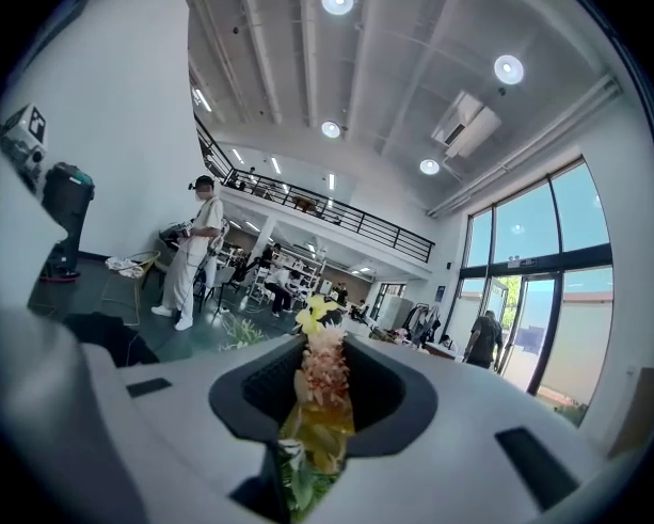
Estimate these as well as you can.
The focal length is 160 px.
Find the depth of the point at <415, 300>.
around 4.82m
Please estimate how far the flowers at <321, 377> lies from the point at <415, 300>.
around 5.69m
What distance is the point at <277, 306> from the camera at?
around 3.72m
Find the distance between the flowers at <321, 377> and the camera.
around 0.08m
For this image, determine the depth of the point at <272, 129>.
around 4.41m
